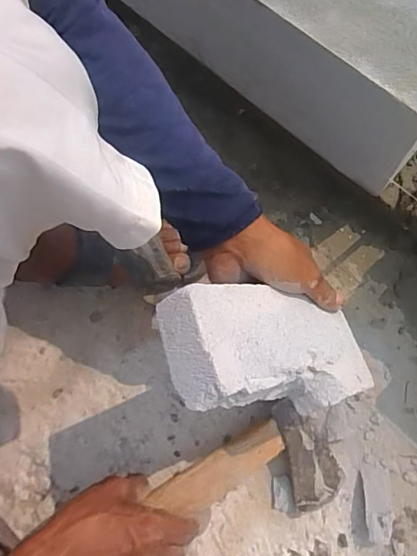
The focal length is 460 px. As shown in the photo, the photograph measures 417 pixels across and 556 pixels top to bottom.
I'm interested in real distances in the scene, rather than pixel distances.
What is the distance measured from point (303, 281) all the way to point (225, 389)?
124 millimetres

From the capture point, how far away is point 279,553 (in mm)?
527

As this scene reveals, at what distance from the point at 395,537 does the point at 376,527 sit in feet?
0.11

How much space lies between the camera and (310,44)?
37.2 centimetres

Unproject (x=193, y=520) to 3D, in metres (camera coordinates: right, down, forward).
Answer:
(-0.007, 0.207, 0.470)

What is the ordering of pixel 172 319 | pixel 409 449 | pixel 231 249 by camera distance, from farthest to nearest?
pixel 409 449 → pixel 231 249 → pixel 172 319

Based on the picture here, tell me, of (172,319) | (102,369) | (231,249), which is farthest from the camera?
(102,369)

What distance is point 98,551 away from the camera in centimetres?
43.0

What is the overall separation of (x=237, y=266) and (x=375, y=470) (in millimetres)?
299

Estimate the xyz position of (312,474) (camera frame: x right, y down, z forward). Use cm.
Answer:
(11.2, 19.3, 51.1)

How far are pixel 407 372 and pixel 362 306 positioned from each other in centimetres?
8.7

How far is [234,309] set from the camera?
33.7 centimetres

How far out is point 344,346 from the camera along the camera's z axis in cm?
41.3

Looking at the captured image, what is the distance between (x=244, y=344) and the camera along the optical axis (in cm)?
32.5

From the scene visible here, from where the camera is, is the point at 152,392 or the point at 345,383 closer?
the point at 345,383

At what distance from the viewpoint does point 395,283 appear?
1.774 ft

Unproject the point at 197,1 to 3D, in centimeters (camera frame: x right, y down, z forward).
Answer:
(-1.3, -29.7, 44.8)

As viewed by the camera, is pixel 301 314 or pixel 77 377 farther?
pixel 77 377

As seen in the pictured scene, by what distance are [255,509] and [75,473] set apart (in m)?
0.20

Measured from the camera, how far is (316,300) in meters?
0.41

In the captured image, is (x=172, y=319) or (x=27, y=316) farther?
(x=27, y=316)

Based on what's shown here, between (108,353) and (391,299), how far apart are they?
33.9 centimetres

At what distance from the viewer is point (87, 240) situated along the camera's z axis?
53.4 centimetres
